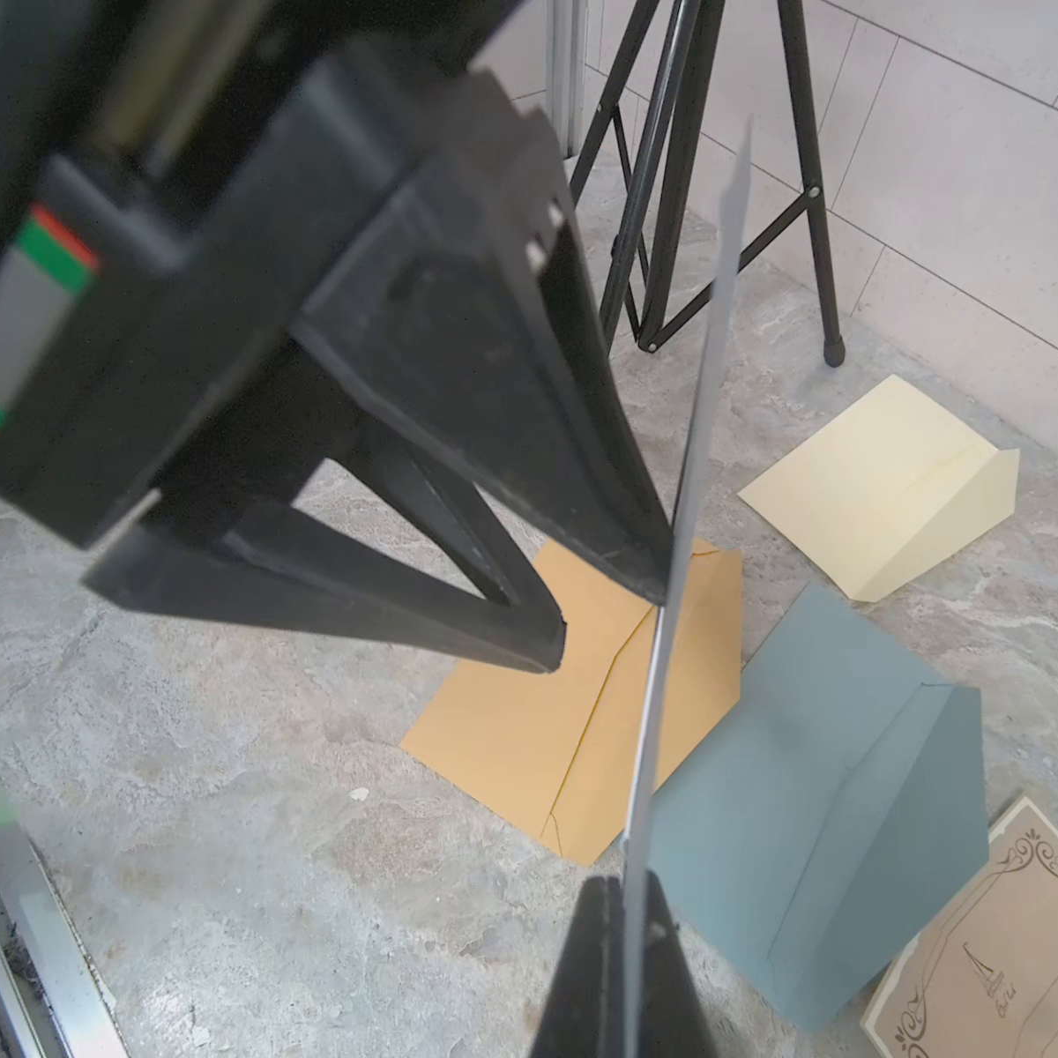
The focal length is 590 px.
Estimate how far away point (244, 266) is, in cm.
6.7
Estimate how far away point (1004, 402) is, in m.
0.531
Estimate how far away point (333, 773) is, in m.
0.329
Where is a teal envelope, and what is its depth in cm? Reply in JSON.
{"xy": [820, 817], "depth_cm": 34.5}
